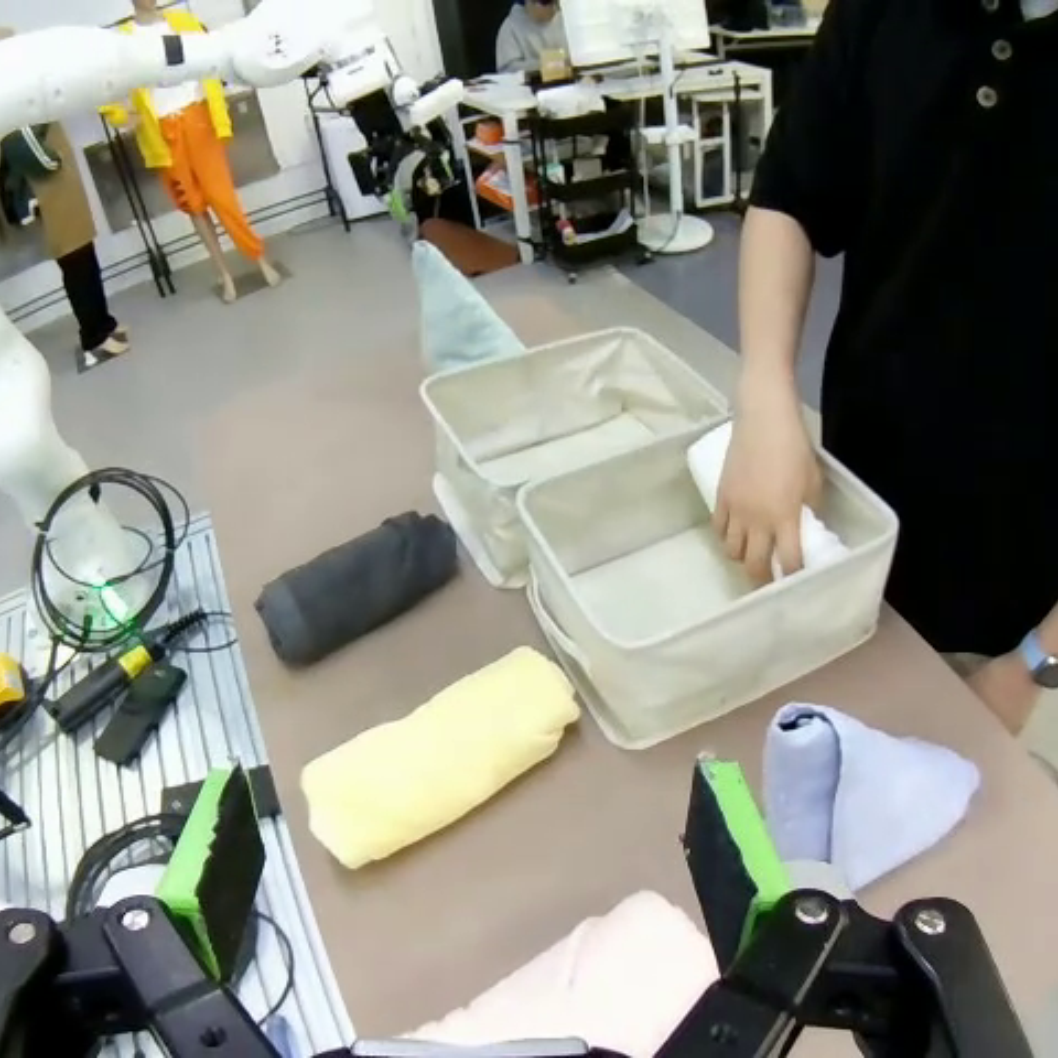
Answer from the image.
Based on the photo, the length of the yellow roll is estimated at 235 millimeters.
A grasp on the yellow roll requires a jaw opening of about 92 millimeters.
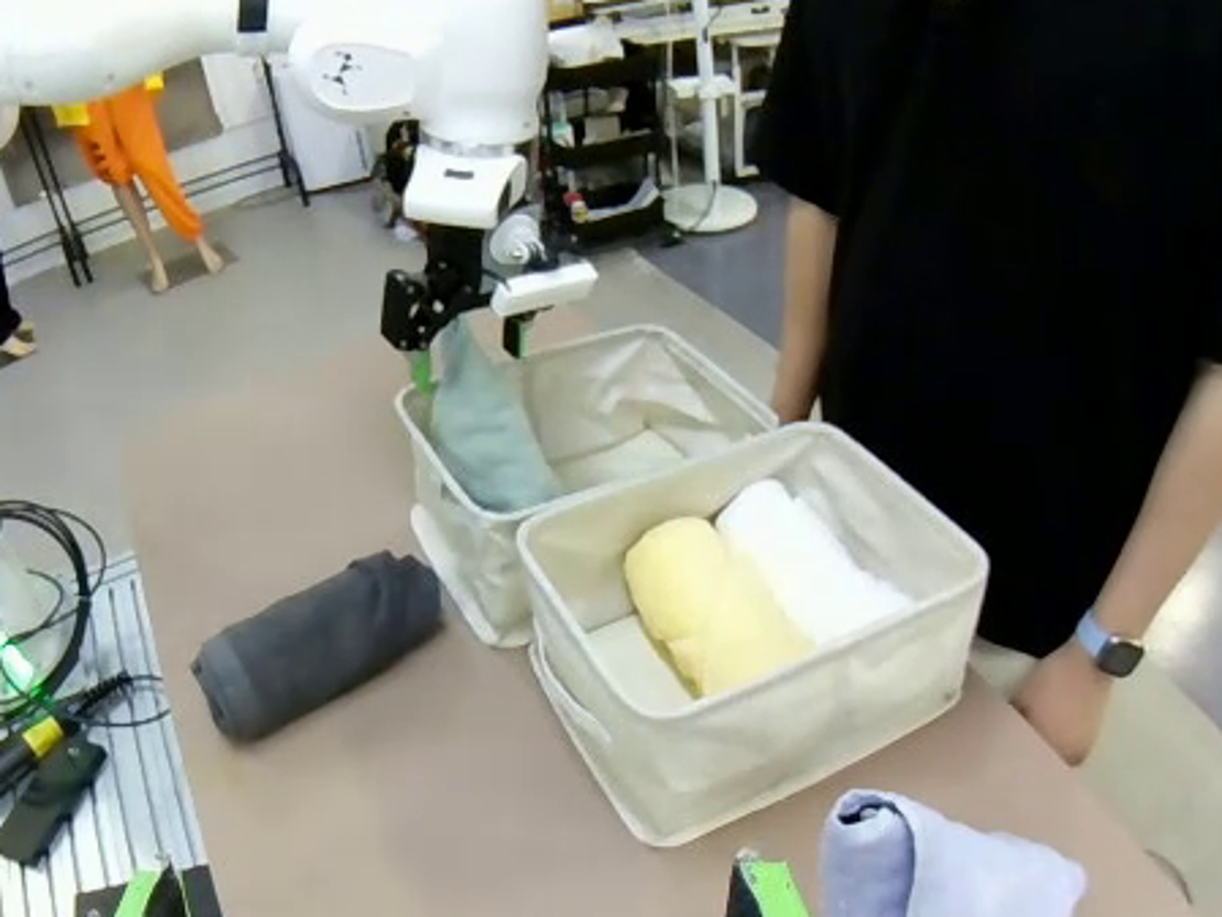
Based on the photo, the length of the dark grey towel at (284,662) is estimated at 210 millimeters.
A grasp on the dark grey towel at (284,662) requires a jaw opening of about 84 millimeters.
